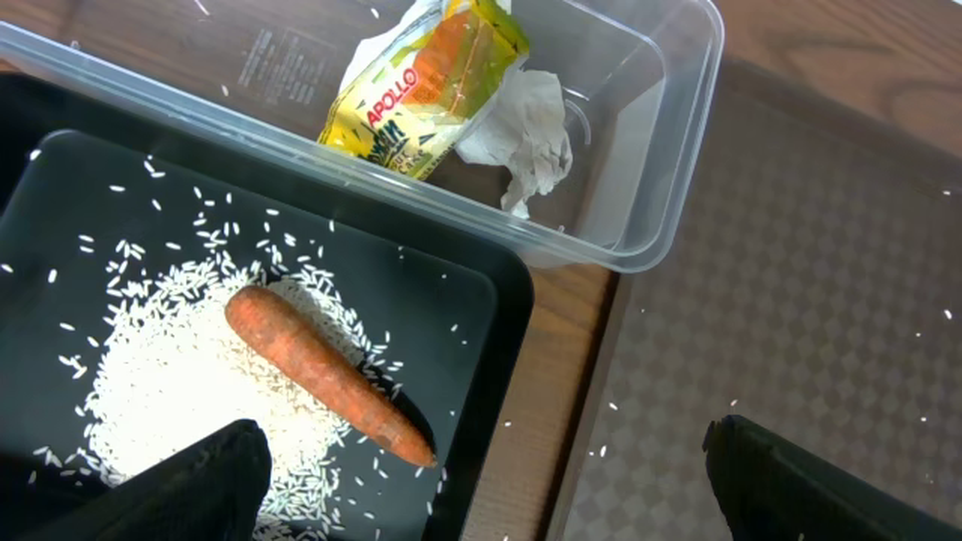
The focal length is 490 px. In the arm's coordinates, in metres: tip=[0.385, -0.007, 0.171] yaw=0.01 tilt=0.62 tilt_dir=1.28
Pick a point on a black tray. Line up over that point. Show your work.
Black tray: pixel (95, 140)
Spot straight below the gripper: (415, 374)
Gap right in the picture ≈ -0.166 m
Gap up in the picture ≈ 0.119 m
Picture right, in the arm's axes = (cos(yaw), sin(yaw)) = (cos(0.01), sin(0.01)) = (1.000, 0.010)
Picture up, in the arm's axes = (-sin(yaw), cos(yaw)) = (-0.010, 1.000)
Move = gap right · picture right + gap up · picture up = -0.166 · (1.000, 0.010) + 0.119 · (-0.010, 1.000) = (-0.167, 0.117) m
Goal = tip + move = (0.385, -0.007) + (-0.167, 0.117) = (0.218, 0.110) m
Length of the move = √((-0.167)² + 0.117²) = 0.204 m
Lined up already (within 0.02 m)? 0.204 ≥ 0.02, so no
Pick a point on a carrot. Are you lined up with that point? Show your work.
Carrot: pixel (268, 323)
Spot straight below the gripper: (415, 374)
Gap right in the picture ≈ -0.071 m
Gap up in the picture ≈ 0.026 m
Picture right, in the arm's axes = (cos(yaw), sin(yaw)) = (cos(0.01), sin(0.01)) = (1.000, 0.010)
Picture up, in the arm's axes = (-sin(yaw), cos(yaw)) = (-0.010, 1.000)
Move = gap right · picture right + gap up · picture up = -0.071 · (1.000, 0.010) + 0.026 · (-0.010, 1.000) = (-0.071, 0.025) m
Goal = tip + move = (0.385, -0.007) + (-0.071, 0.025) = (0.314, 0.018) m
Length of the move = √((-0.071)² + 0.025²) = 0.075 m
Lined up (within 0.02 m)? 0.075 ≥ 0.02, so no
